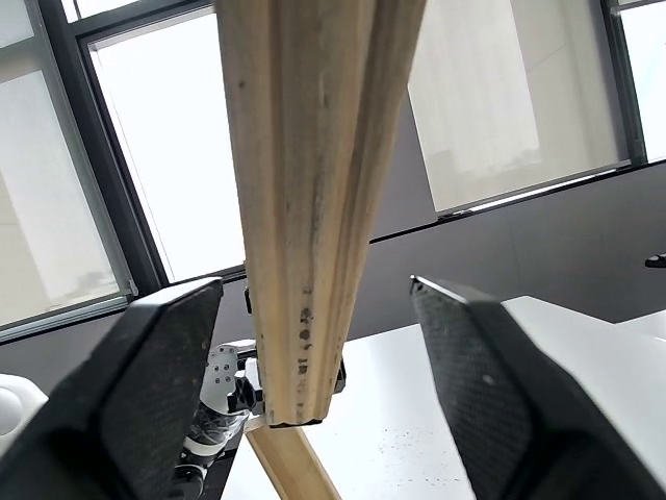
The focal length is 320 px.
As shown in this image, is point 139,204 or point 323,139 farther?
point 139,204

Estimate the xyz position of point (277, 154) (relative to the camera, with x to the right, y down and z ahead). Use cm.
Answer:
(-1.0, -2.4, 6.8)

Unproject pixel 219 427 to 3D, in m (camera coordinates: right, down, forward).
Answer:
(-0.107, 0.163, 0.324)

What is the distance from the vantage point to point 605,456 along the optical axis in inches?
1.74

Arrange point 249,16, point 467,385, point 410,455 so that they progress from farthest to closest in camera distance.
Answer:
point 410,455 → point 467,385 → point 249,16

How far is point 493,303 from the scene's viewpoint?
0.074 m

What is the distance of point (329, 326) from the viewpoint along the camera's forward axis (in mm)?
111

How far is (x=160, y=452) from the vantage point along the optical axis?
69 mm

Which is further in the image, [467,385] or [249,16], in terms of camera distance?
[467,385]

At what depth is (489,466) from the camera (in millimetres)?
65

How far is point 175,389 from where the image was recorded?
75 millimetres

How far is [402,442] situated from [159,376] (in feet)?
1.651

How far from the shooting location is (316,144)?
6.6 centimetres

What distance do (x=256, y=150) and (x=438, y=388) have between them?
7.8 centimetres

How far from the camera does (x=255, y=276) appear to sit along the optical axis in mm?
91

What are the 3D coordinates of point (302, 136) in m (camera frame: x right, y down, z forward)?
(-0.004, -0.027, 0.065)

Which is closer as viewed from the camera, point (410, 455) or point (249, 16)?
point (249, 16)

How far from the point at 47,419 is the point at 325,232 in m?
0.065

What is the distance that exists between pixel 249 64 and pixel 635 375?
67.9cm

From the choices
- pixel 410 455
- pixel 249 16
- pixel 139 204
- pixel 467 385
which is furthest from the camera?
pixel 139 204

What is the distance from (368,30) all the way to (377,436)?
1.818 feet

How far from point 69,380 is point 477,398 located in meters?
0.080

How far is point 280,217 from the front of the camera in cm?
7.9
